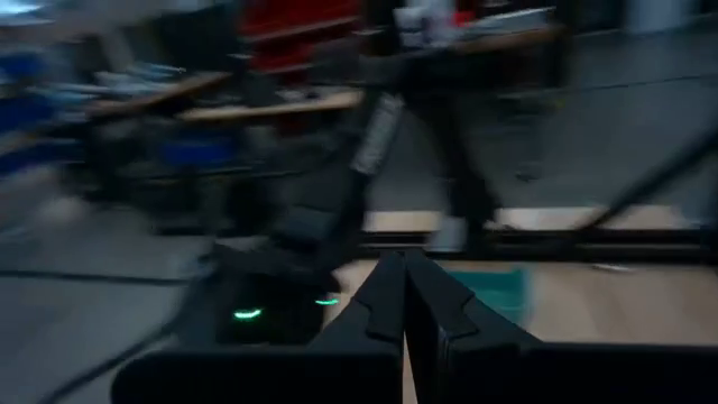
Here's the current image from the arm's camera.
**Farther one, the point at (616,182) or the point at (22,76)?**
The point at (22,76)

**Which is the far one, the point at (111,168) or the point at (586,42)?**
The point at (586,42)

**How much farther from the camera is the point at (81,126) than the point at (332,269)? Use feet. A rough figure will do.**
10 ft

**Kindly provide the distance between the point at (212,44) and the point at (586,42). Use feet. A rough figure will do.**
14 ft

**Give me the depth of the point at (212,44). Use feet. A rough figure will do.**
12 ft

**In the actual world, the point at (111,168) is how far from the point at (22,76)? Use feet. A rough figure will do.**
5 ft

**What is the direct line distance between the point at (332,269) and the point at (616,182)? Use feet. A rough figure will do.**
8 ft

